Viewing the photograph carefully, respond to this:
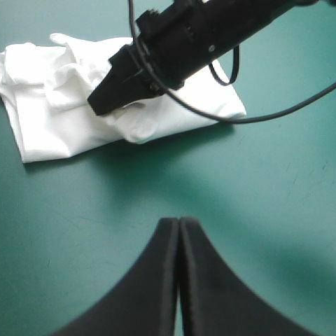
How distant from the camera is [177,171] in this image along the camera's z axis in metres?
0.405

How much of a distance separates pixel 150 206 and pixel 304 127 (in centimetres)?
25.2

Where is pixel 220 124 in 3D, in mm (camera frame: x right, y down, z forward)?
(70, -58, 453)

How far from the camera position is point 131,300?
7.2 cm

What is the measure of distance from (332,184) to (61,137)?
33.8cm

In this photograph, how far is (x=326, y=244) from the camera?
0.394 metres

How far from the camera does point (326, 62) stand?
1.834 feet

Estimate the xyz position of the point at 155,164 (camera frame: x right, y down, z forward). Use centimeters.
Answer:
(-1.4, -0.4, 40.5)

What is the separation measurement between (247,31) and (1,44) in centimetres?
33.0

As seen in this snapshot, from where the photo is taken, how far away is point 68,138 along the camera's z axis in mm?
398

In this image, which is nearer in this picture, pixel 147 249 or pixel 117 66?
pixel 147 249

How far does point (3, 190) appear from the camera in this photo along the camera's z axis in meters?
0.358

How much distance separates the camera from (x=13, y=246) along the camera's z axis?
1.093ft

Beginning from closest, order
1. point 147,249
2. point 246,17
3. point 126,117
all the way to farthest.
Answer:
point 147,249
point 246,17
point 126,117

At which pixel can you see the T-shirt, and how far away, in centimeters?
(48,118), 40.9 centimeters

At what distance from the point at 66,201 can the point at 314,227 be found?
27.8cm

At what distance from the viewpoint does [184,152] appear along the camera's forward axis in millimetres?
421

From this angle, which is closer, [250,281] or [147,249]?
[147,249]
